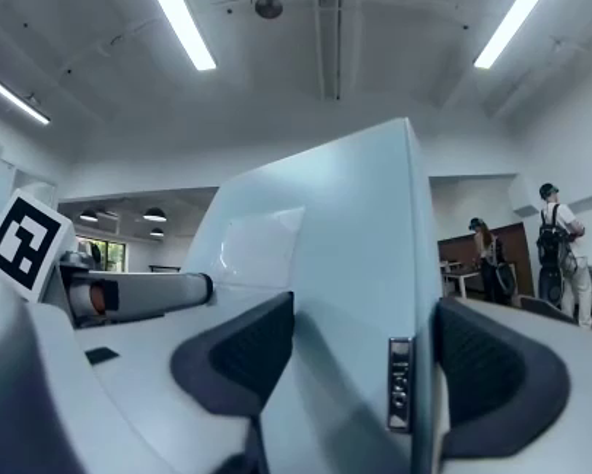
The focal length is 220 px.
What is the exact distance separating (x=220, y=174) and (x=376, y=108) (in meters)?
2.397

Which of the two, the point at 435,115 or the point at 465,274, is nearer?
the point at 435,115

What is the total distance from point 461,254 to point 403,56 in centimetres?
498.8

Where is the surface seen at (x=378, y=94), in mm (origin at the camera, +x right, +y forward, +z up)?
(1144, 2666, 2144)

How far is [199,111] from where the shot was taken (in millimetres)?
3146

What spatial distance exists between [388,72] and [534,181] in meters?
2.837

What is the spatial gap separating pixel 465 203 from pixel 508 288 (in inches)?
96.72

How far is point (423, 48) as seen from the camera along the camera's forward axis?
169.8 cm

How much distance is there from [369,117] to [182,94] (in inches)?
117.81

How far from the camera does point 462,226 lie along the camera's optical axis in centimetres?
438.4

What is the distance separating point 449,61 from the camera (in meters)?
1.761

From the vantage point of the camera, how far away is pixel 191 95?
3.087 meters

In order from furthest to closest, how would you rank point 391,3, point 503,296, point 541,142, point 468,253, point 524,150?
1. point 468,253
2. point 503,296
3. point 524,150
4. point 541,142
5. point 391,3

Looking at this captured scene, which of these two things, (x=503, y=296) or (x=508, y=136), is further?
(x=503, y=296)

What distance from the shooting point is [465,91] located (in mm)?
2108

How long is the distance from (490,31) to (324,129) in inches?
99.12

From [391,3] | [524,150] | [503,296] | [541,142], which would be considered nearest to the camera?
[391,3]

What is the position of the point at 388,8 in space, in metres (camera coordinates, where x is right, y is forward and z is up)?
(0.762, 1.317, 2.286)

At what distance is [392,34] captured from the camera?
1623mm

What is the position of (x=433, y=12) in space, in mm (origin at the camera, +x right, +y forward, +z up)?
(1259, 1196, 2304)

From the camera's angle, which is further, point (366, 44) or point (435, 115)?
point (435, 115)

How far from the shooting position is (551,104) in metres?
1.243

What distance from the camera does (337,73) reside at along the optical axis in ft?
7.508
